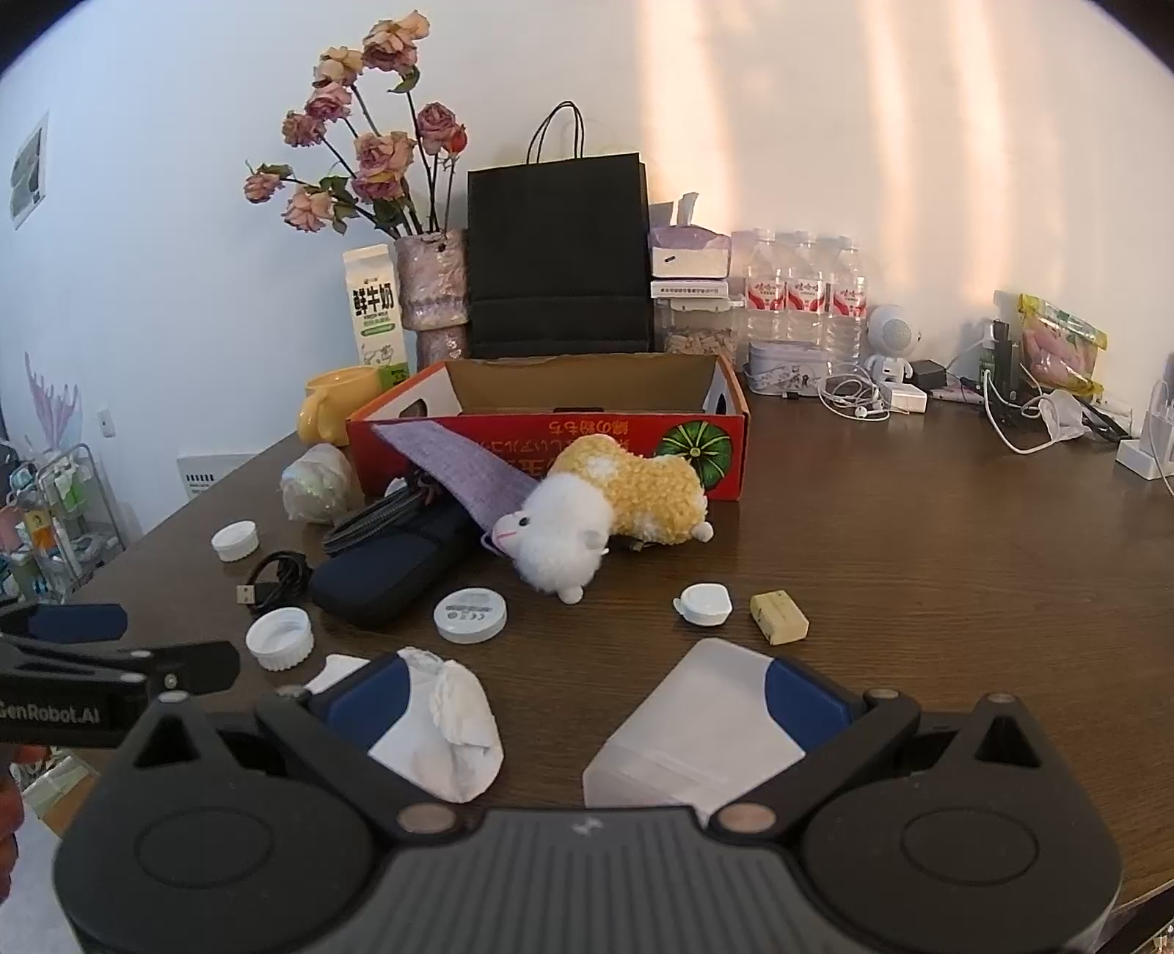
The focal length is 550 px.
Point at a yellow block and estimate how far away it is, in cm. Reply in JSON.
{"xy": [777, 617], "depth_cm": 27.9}
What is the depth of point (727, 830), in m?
0.054
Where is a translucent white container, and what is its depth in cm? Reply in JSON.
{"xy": [697, 726], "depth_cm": 18.7}
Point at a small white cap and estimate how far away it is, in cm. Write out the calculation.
Location: (704, 602)
Edges: (673, 605), (732, 605)
Size in pixels = 732 − 673 = 59 px
Real size ≈ 3.3 cm
Depth = focal length × real size ÷ size in pixels = 550 × 3.3 ÷ 59 = 30.8 cm
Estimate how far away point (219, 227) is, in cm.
83.7
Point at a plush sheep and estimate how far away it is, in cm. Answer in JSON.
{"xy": [602, 514], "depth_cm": 32.1}
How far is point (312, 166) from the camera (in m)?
0.754
